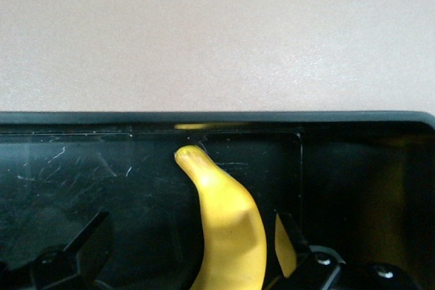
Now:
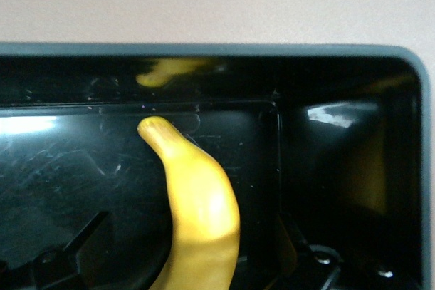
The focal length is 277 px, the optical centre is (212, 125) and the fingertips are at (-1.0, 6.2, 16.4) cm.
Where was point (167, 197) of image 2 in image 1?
[200, 214]
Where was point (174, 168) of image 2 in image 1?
[207, 193]
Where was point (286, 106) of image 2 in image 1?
[310, 140]
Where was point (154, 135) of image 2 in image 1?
[190, 163]
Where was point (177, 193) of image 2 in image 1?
[211, 214]
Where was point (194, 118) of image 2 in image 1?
[224, 146]
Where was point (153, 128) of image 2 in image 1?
[189, 157]
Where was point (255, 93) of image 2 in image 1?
[282, 126]
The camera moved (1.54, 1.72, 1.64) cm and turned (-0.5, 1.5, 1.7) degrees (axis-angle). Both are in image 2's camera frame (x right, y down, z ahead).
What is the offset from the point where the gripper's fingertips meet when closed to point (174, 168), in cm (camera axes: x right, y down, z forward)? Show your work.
Same point in image 1: (207, 193)
Lens distortion: small
With the camera's turn undone = (207, 193) rotated by (0.5, -1.5, -1.7) degrees = (202, 191)
Shift in x = 202 − 174 = 28 px
Pixels from centre = 202 − 212 = -10 px
Depth = (focal length × move right − pixels from centre × move ahead) / shift = (277 × 1.54 − (-10) × 1.64) / 28 = (426.58 − (-16.4)) / 28 = 442.98 / 28 = 15.8 cm
Right of the camera = (x − centre x) × depth / focal length = (174 − 212) × 15.8 / 277 = -2.2 cm
Down from the camera = (y − centre y) × depth / focal length = (168 − 125) × 15.8 / 277 = 2.5 cm
Offset = (right, down, depth) − fingertips = (-2.2, 2.5, 15.8) − (-1.0, 6.2, 16.4) = (-1.2, -3.7, -0.6) cm
Between the fingers? no
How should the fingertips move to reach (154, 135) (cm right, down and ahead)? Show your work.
Same point in image 1: (190, 163)
Lens distortion: small
With the camera's turn undone = (190, 163) rotated by (0.5, -1.5, -1.7) degrees = (184, 161)
Shift in x = 184 − 154 = 30 px
Pixels from centre = 184 − 212 = -28 px
Depth = (focal length × move right − pixels from centre × move ahead) / shift = (277 × 1.54 − (-28) × 1.64) / 30 = (426.58 − (-45.92)) / 30 = 472.5 / 30 = 15.8 cm
Right of the camera = (x − centre x) × depth / focal length = (154 − 212) × 15.8 / 277 = -3.3 cm
Down from the camera = (y − centre y) × depth / focal length = (135 − 125) × 15.8 / 277 = 0.6 cm
Offset = (right, down, depth) − fingertips = (-3.3, 0.6, 15.8) − (-1.0, 6.2, 16.4) = (-2.3, -5.6, -0.6) cm
Between the fingers? no
